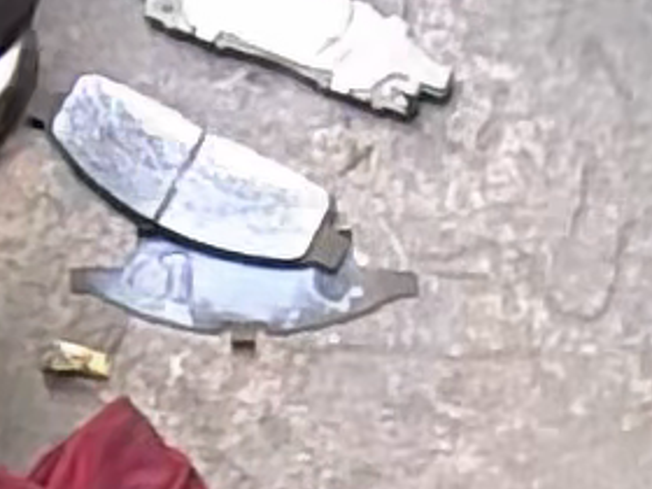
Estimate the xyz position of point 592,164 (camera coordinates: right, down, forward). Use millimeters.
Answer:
(118, -36, 652)

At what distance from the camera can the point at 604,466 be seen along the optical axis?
0.612m

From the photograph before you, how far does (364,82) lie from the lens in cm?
64.3

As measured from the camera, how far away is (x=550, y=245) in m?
0.639

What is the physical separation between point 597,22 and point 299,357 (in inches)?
8.21

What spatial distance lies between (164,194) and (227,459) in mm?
117

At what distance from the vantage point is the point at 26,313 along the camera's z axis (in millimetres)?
615

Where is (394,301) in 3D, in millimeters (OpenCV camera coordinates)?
(29, 24, 626)

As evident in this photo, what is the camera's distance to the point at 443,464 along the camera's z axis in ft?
1.994

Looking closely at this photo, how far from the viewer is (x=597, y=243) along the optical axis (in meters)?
0.641

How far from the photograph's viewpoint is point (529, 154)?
65.0 centimetres

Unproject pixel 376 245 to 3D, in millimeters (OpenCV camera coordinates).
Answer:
(22, 0, 633)

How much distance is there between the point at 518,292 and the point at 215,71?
0.546 feet

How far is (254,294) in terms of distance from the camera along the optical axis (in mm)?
623

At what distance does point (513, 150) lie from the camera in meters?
0.650

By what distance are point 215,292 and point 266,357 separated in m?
0.036

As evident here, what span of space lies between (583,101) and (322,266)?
14.3 cm

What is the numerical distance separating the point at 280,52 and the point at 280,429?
0.550 feet
